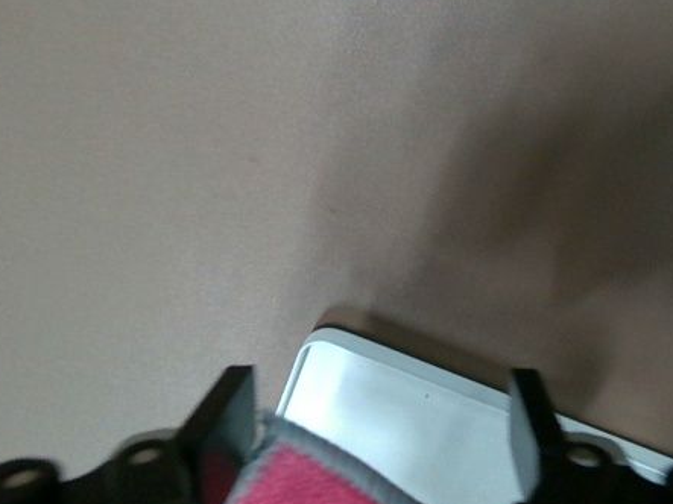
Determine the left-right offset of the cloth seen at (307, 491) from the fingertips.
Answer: Left: 1.5cm.
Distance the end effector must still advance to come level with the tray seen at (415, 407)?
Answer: About 5.8cm.
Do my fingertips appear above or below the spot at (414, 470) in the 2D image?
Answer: Above.
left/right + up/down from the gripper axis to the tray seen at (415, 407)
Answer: Right: 0.9cm; down: 3.4cm.
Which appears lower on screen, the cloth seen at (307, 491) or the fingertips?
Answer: The cloth seen at (307, 491).
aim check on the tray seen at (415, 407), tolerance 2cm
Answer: No.
